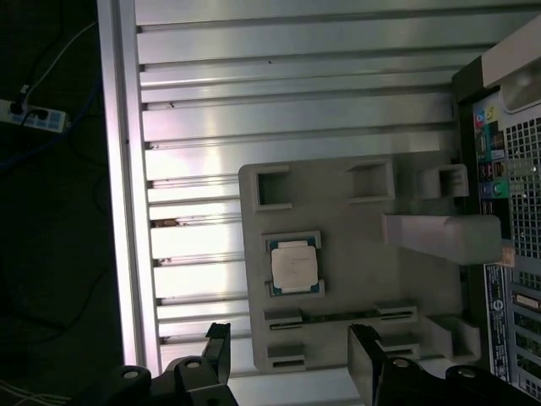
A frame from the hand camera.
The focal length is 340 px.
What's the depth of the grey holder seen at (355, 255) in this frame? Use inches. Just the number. 13.2
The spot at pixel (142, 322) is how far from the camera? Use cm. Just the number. 33.7
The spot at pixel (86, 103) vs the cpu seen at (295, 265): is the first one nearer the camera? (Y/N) N.
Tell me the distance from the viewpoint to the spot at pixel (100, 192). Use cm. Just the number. 113.7
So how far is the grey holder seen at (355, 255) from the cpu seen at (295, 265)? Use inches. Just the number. 2.5
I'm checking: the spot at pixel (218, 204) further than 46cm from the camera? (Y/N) N.
